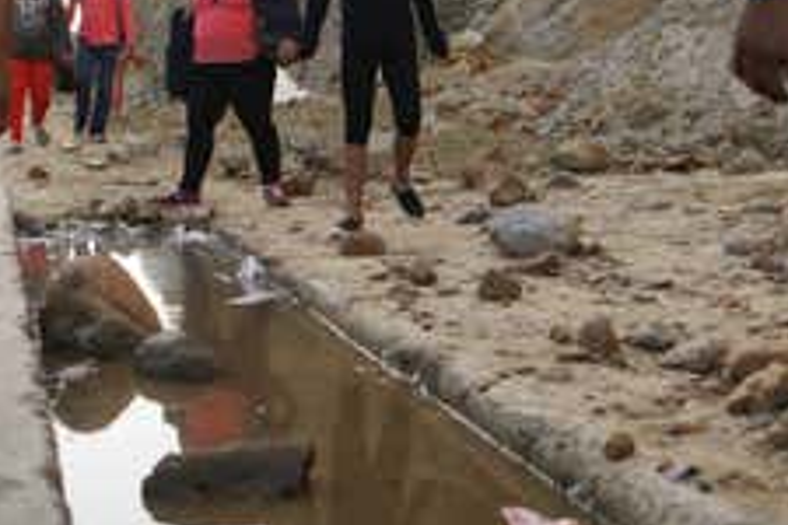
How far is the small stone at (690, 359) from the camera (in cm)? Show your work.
Edge pixels: (662, 356), (727, 356)
True size ≈ 17.1 cm
Size in the image = 727 - 662 = 65 px
Focal length ≈ 1680 px
Distance from the camera = focal length * true size / size in the image = 1680 * 17.1 / 65 = 442.0 cm
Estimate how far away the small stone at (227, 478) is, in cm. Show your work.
Edge pixels: (142, 479), (312, 469)
True size ≈ 38.4 cm
Size in the image = sqrt((312 - 142)^2 + (479 - 469)^2) = 170 px
Distance from the camera = focal length * true size / size in the image = 1680 * 38.4 / 170 = 379.5 cm
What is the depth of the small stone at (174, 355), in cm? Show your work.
Edge pixels: (131, 358), (215, 358)
True size ≈ 25.5 cm
Size in the image = 215 - 131 = 84 px
Distance from the camera = focal length * true size / size in the image = 1680 * 25.5 / 84 = 510.0 cm
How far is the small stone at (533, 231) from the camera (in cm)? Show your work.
Edge pixels: (485, 231), (582, 231)
True size ≈ 39.9 cm
Size in the image = 582 - 485 = 97 px
Distance from the camera = focal length * true size / size in the image = 1680 * 39.9 / 97 = 691.1 cm
